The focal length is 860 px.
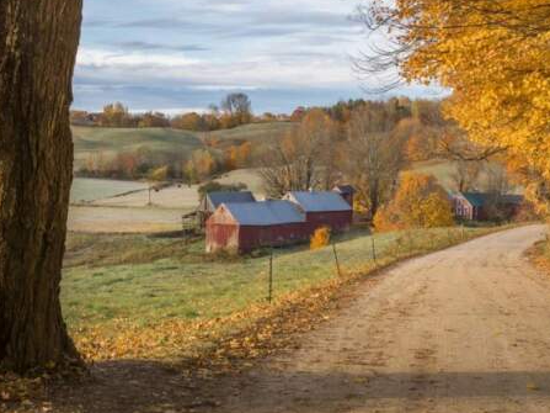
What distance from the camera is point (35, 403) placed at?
683 centimetres

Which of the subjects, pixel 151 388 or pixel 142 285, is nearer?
pixel 151 388

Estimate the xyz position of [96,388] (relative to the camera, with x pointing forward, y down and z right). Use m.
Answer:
(7.53, 1.62, -1.58)

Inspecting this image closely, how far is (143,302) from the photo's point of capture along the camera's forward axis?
2569 cm

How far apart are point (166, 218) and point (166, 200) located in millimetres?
10432

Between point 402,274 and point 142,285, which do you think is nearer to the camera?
point 402,274

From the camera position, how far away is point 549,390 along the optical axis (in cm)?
856

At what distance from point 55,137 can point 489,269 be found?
19511mm

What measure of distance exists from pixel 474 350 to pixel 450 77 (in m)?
8.72

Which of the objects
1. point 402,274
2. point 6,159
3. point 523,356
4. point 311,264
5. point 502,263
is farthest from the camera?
point 311,264

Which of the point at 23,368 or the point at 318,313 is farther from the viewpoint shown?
the point at 318,313

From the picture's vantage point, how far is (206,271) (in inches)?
1603

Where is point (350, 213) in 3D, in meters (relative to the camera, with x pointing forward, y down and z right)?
(71.79, 0.58, 6.05)

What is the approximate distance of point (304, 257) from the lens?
40712 mm

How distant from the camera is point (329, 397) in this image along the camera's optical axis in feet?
26.5

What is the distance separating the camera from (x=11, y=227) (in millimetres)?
7193

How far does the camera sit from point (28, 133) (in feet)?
23.7

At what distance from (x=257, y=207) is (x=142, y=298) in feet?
111

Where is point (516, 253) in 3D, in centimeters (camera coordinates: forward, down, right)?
(3312, 171, 885)

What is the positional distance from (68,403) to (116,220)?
177 feet

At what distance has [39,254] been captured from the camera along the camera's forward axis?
7.40m

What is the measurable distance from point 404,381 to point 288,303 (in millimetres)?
6791

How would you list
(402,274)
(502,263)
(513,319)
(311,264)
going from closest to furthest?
(513,319), (402,274), (502,263), (311,264)
